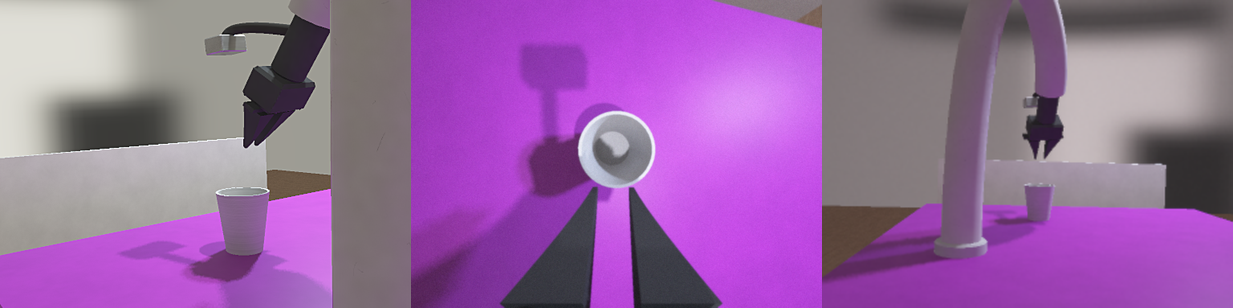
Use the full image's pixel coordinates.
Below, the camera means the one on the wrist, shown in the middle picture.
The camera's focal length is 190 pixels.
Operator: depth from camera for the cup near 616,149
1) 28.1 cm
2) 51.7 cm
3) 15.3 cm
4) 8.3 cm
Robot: 1
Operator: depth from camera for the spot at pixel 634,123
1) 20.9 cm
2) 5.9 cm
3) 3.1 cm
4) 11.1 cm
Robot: 1
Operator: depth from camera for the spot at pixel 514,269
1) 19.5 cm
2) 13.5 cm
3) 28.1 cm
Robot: 3
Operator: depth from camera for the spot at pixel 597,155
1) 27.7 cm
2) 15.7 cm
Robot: 1
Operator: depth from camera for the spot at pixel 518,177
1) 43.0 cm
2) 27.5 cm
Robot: 2
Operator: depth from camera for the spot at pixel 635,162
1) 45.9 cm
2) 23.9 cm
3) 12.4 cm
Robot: 2
